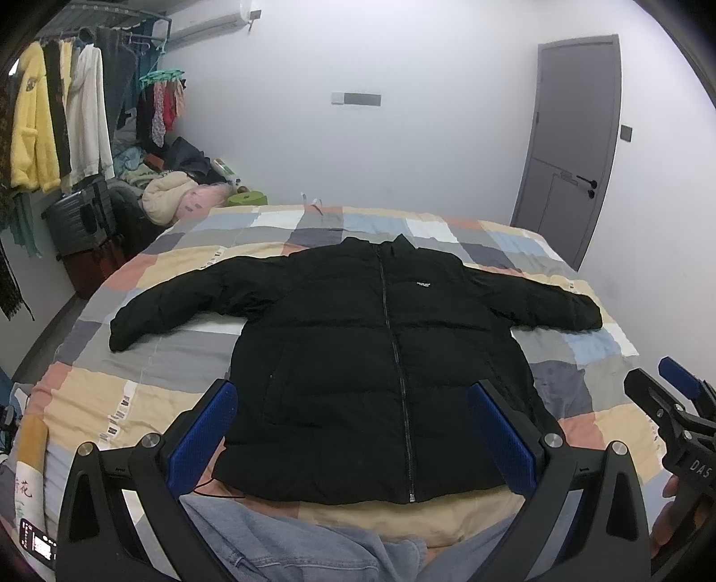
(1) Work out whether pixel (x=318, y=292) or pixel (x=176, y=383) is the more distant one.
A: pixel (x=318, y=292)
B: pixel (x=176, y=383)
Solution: A
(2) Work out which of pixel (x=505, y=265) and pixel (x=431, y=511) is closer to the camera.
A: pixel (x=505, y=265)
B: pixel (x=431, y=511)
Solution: B
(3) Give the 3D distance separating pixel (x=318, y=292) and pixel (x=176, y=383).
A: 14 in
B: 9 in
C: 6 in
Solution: A
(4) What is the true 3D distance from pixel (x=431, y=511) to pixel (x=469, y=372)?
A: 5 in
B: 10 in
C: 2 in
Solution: B
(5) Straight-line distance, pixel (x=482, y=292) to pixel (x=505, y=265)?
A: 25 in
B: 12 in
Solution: B
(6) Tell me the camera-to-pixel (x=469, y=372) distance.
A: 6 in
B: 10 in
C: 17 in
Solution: C
